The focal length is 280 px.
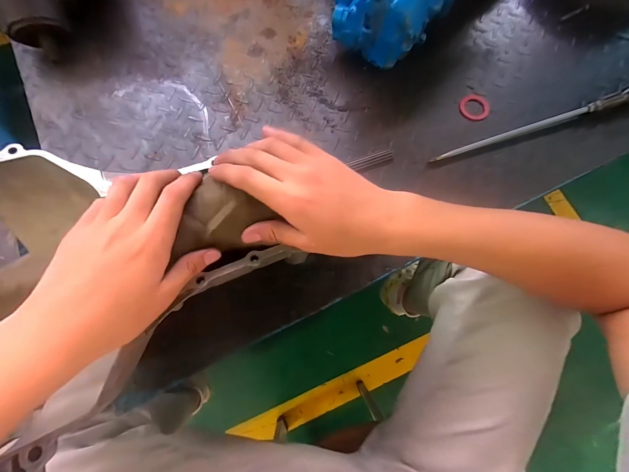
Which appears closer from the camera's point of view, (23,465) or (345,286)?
(23,465)

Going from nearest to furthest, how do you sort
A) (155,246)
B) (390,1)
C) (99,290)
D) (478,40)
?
1. (99,290)
2. (155,246)
3. (390,1)
4. (478,40)

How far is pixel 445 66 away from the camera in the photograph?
472mm

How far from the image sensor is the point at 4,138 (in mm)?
440

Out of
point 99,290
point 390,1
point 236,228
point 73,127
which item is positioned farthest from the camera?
point 73,127

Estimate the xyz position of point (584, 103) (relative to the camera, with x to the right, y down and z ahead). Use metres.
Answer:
(0.418, -0.206, 0.440)

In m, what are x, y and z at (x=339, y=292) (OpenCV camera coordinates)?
(0.033, 0.074, 0.376)

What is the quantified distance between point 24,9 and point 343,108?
1.566 ft

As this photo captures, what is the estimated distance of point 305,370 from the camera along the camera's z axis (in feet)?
3.33

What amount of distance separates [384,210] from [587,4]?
590 millimetres

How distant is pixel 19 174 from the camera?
0.29 m

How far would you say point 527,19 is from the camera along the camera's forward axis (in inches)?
19.51

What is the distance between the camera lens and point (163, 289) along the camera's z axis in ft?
0.73

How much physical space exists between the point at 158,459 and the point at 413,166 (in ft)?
1.69

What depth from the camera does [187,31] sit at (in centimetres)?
48.7

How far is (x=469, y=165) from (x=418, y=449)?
41.3 centimetres

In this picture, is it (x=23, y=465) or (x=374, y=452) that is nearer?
(x=23, y=465)

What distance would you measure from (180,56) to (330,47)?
0.25 metres

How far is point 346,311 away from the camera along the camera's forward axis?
1.04 m

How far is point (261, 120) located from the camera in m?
0.44

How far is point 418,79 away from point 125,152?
1.539 feet

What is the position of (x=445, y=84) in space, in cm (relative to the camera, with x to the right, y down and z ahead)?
(21.6, -24.8, 46.6)

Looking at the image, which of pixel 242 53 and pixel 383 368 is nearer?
pixel 242 53
